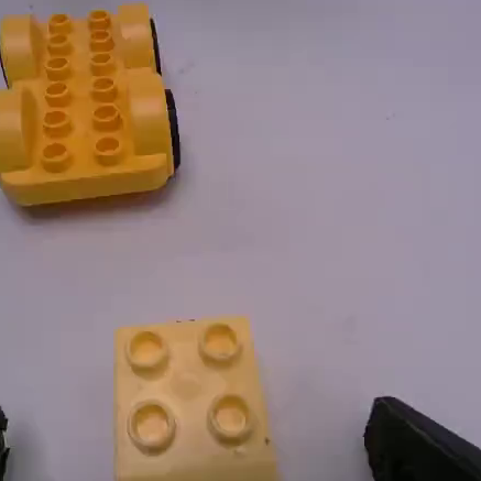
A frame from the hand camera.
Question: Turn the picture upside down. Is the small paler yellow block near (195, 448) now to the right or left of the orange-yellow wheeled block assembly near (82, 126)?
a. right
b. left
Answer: b

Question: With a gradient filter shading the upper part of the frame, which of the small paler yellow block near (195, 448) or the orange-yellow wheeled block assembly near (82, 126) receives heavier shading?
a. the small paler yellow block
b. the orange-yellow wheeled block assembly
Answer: b

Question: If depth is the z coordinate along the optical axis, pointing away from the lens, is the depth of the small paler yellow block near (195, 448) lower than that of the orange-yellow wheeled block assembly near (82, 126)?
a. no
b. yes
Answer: b

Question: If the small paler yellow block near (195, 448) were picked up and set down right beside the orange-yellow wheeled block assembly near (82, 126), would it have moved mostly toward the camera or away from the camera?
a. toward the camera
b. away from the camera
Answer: b

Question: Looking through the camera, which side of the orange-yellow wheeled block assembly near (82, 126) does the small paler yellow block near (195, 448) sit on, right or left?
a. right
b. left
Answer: a

